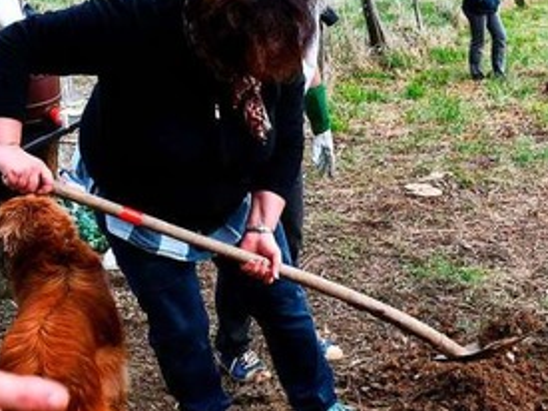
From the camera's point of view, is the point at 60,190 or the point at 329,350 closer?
the point at 60,190

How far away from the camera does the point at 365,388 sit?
433 cm

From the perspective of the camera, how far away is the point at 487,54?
40.8ft

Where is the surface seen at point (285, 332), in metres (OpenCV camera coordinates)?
(0.05, 0.49, 3.71)

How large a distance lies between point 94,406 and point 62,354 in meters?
0.23

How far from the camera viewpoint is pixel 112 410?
3530mm

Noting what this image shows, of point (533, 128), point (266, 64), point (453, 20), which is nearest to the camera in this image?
point (266, 64)

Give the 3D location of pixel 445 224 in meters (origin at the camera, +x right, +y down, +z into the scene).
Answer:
(1.14, 0.13, 6.23)

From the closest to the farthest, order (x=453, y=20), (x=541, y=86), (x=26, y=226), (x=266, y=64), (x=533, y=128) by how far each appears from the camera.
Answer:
(x=266, y=64), (x=26, y=226), (x=533, y=128), (x=541, y=86), (x=453, y=20)

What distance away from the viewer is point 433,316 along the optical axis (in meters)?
4.94

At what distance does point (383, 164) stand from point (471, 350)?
3.86m

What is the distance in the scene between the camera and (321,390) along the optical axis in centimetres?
381

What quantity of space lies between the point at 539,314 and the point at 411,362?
0.88m

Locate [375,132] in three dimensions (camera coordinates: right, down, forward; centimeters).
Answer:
(92, -66, 853)

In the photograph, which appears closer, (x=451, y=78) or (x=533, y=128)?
(x=533, y=128)

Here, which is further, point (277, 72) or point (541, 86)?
point (541, 86)

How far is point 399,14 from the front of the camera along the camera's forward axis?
15257mm

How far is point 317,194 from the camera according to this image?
689cm

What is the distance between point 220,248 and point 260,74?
68 centimetres

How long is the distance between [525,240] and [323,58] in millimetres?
3515

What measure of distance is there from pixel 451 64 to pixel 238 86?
360 inches

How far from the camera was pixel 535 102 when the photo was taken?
9555mm

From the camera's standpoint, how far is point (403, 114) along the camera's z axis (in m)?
9.15
